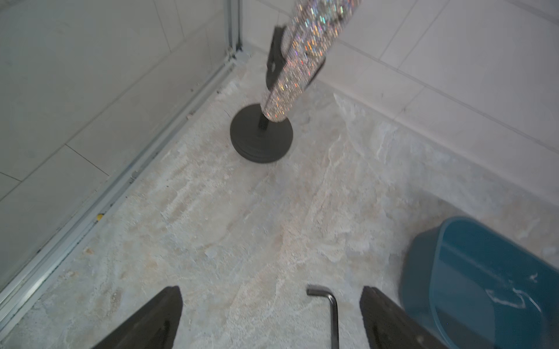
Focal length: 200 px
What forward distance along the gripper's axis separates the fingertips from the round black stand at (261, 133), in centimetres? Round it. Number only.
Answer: 27
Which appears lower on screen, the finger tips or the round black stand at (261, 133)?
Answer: the finger tips
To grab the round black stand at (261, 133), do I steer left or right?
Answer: left
